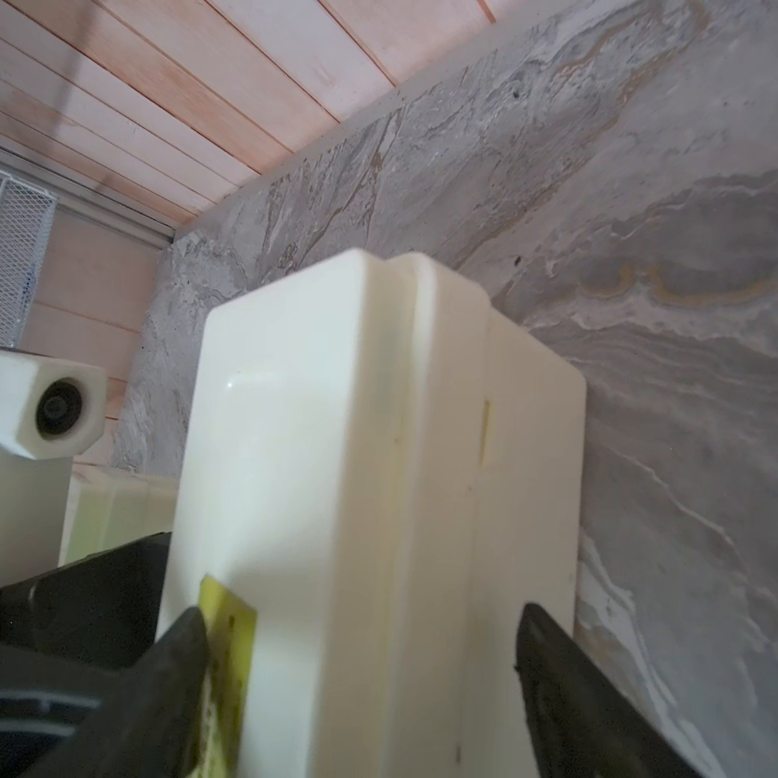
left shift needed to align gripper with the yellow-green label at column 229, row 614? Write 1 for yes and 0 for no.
1
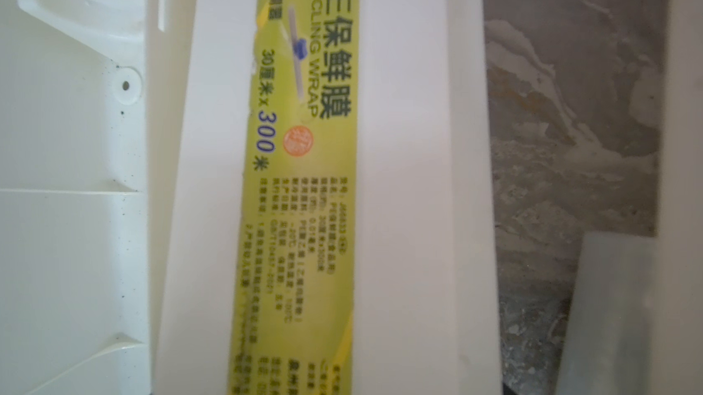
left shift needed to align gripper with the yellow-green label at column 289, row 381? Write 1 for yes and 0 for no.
1
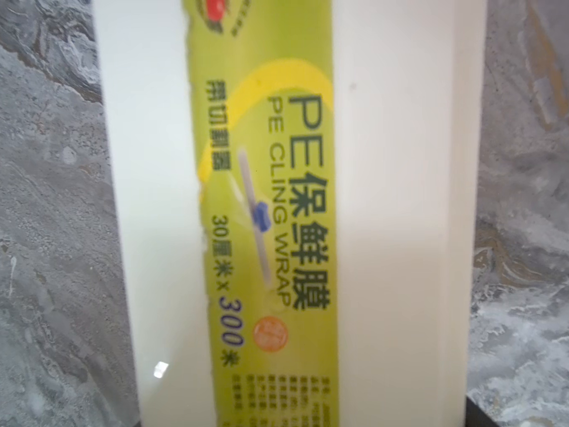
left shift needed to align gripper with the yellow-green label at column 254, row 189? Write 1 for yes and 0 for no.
1
